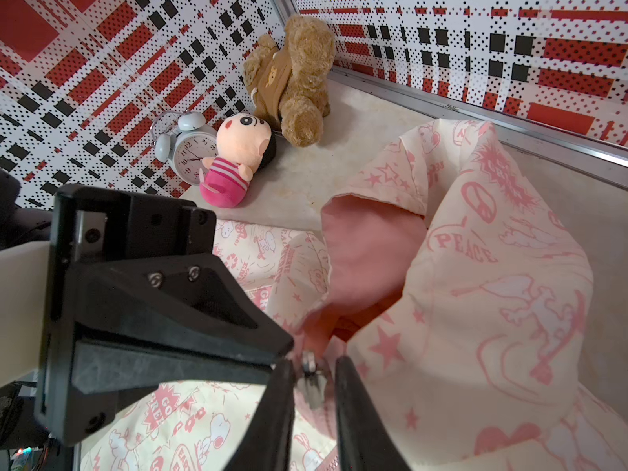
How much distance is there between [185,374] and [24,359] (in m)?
0.073

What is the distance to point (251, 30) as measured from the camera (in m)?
0.574

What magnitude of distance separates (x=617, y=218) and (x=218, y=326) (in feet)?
1.165

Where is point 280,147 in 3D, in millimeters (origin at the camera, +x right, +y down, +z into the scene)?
(-69, -167, 535)

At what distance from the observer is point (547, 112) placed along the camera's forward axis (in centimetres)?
33.8

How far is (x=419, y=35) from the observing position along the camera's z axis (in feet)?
1.320

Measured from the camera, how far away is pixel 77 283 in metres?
0.103

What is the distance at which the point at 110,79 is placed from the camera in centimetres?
49.2

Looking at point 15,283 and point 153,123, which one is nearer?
point 15,283

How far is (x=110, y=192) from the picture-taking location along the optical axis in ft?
0.391

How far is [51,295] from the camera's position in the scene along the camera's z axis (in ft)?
0.366

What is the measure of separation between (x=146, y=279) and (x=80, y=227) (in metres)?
0.037

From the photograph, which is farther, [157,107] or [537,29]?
[157,107]

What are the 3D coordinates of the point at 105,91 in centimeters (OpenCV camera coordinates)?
(-40.0, -25.7, 49.7)

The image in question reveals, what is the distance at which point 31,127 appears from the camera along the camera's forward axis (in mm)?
469

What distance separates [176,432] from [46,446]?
9.93 inches

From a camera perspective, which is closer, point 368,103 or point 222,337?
point 222,337

